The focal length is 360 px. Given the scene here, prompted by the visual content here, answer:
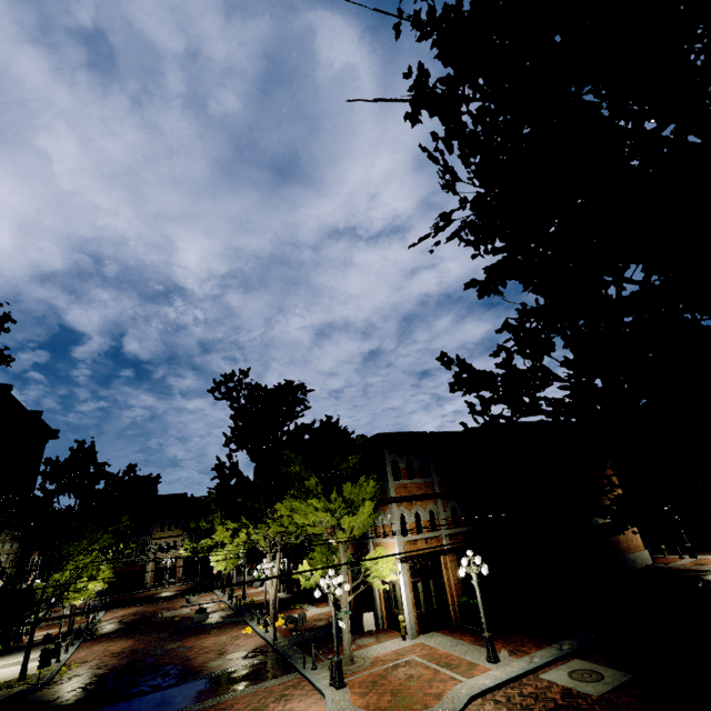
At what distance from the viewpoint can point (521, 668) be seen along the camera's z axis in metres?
12.5

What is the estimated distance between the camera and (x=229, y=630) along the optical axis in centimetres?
2277

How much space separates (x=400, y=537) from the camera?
18344mm

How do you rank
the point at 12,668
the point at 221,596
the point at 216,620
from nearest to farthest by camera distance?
the point at 12,668 → the point at 216,620 → the point at 221,596

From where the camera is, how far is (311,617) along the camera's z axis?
23.0 m

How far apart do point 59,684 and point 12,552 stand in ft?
38.3

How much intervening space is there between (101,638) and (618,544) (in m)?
37.1

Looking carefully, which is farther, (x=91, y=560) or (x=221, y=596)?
(x=221, y=596)

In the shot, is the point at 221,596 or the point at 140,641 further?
the point at 221,596

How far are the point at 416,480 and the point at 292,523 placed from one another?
7.24 meters

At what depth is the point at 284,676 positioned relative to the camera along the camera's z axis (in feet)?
48.2

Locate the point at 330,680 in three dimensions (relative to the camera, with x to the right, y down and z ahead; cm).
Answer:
(-92, 1195, 1308)

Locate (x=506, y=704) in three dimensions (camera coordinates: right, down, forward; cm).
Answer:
(451, 1047, 1066)

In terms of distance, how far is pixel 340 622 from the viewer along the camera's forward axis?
44.0 feet

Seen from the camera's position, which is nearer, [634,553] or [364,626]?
[364,626]

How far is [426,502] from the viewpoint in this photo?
20.0 m

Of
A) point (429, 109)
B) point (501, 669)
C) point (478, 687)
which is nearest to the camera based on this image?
point (429, 109)

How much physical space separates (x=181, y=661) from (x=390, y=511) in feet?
42.5

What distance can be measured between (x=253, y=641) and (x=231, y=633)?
3.14m

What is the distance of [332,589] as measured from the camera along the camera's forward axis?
549 inches

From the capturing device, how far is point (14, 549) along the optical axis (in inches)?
936

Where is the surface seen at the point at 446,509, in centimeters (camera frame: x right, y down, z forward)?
(519, 883, 2039)

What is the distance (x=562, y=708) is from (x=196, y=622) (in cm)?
2420
